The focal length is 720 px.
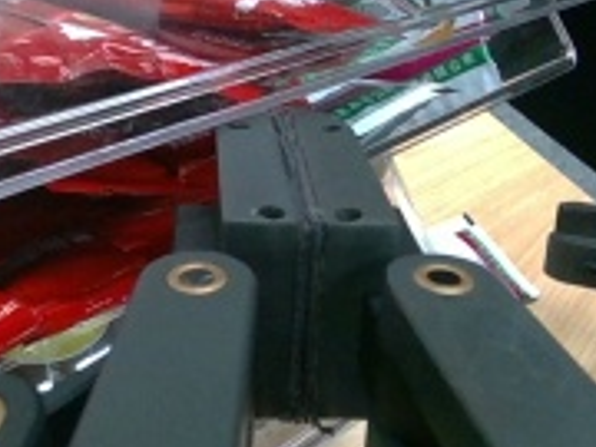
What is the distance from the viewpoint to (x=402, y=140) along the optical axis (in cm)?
19.1

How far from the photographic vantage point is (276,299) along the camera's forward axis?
0.09 metres

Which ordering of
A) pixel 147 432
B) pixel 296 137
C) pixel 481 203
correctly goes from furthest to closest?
pixel 481 203, pixel 296 137, pixel 147 432

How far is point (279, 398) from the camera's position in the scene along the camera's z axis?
9.5cm

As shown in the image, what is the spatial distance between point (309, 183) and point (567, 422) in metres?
0.05

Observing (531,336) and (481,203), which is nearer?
(531,336)

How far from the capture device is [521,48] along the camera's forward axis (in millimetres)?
246

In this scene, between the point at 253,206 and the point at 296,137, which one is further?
the point at 296,137

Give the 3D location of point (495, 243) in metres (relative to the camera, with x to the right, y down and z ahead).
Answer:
(0.128, 0.012, 0.490)

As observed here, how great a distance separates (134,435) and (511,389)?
3.1 centimetres

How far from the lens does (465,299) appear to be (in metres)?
0.08

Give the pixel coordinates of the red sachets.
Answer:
(28,14)

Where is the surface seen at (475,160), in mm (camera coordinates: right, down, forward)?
(129, -47, 543)

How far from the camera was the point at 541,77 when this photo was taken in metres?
0.25

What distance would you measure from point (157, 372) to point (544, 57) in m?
0.22

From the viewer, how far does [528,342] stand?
0.07 metres

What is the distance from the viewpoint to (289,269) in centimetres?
8.9

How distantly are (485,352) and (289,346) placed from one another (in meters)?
0.03
